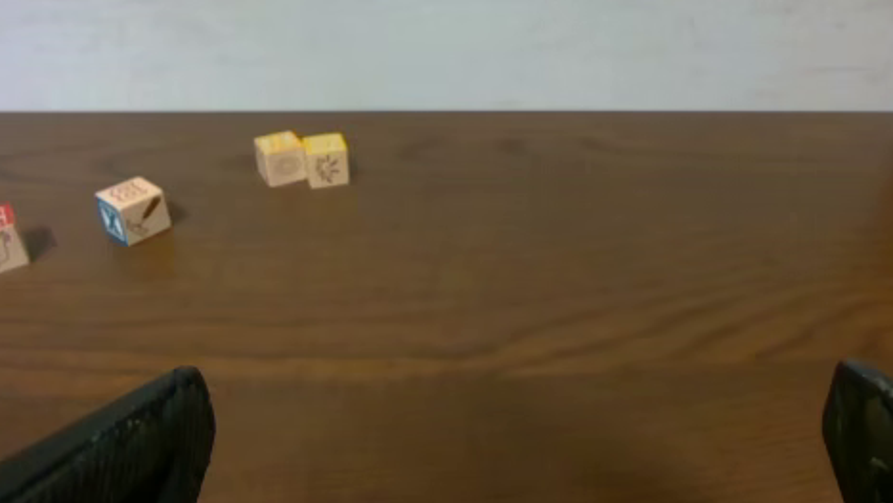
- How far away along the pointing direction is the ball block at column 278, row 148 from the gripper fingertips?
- 36 cm
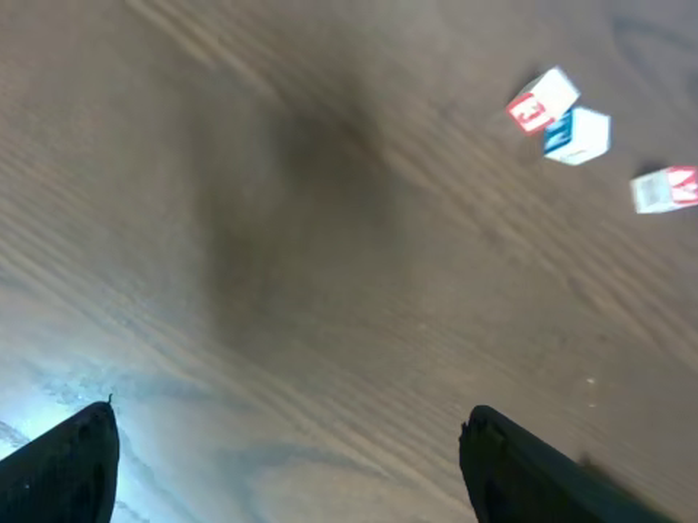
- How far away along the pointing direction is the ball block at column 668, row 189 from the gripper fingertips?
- 28 cm
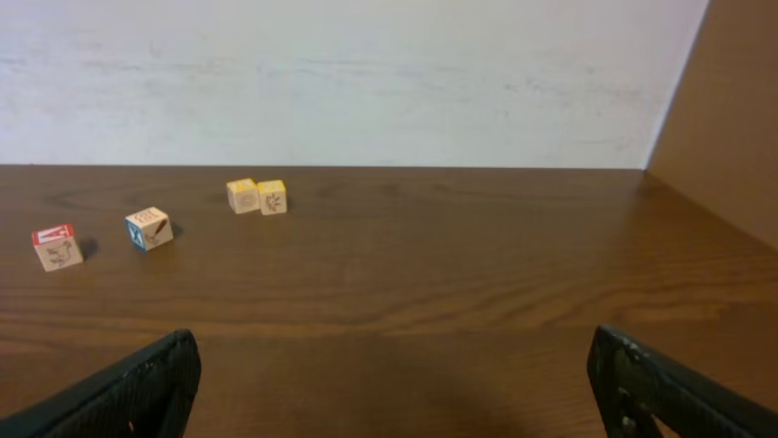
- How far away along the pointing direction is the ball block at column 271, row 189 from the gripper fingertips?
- 36 cm
